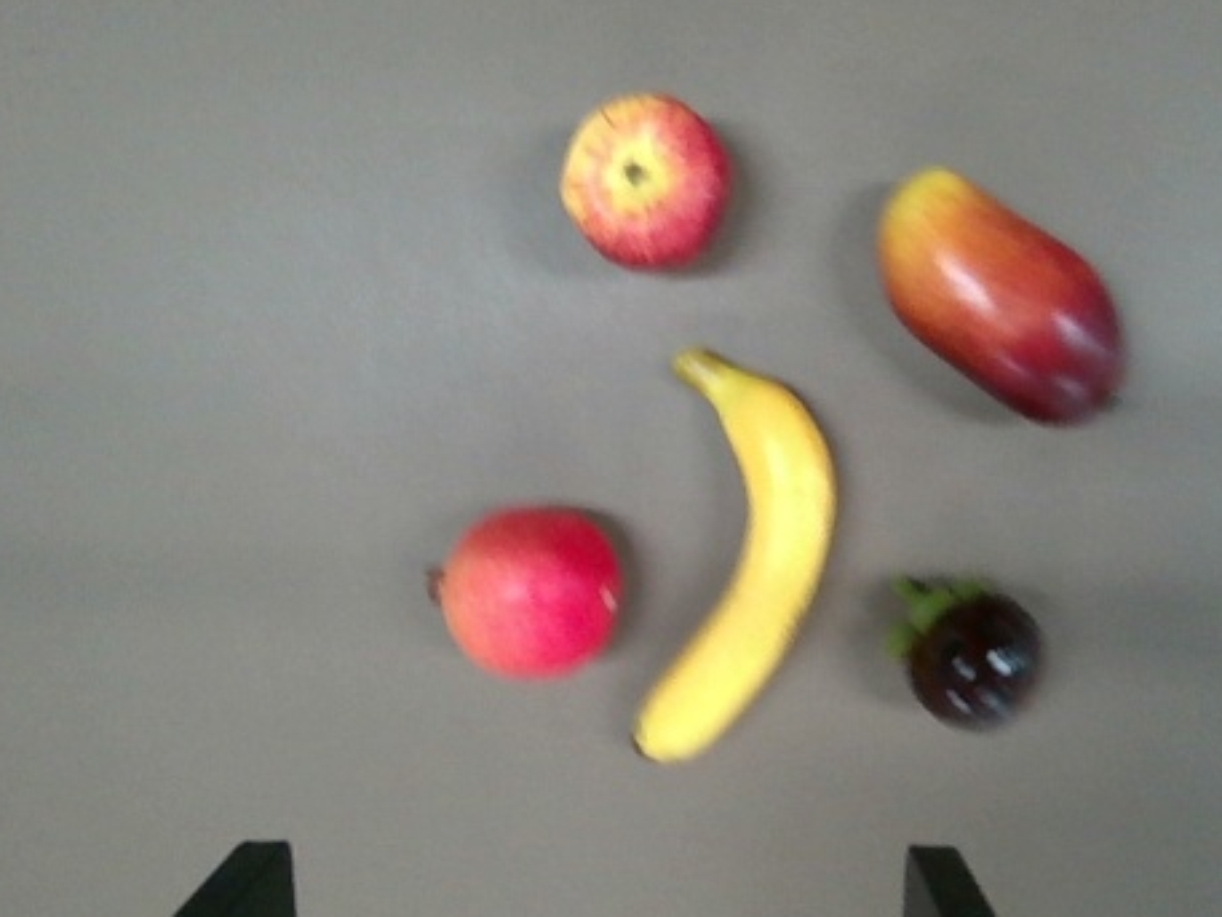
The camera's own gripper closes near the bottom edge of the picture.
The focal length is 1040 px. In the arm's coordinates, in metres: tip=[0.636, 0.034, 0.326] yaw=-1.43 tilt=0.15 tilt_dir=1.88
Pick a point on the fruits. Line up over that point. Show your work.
Fruits: pixel (717, 680)
Spot straight below the gripper: (740, 570)
Gap right in the image ≈ -0.010 m
Gap up in the image ≈ -0.050 m
Image right, in the arm's axes = (cos(yaw), sin(yaw)) = (cos(-1.43), sin(-1.43)) = (0.140, -0.990)
Image up, in the arm's axes = (-sin(yaw), cos(yaw)) = (0.990, 0.140)
Move = gap right × image right + gap up × image up = -0.010 × (0.140, -0.990) + (-0.050) × (0.990, 0.140) = (-0.051, 0.003) m
New position = tip + move = (0.636, 0.034) + (-0.051, 0.003) = (0.585, 0.037) m
Length of the move = √((-0.051)² + 0.003²) = 0.051 m
Lined up before the move (within 0.02 m)? 0.051 ≥ 0.02, so no
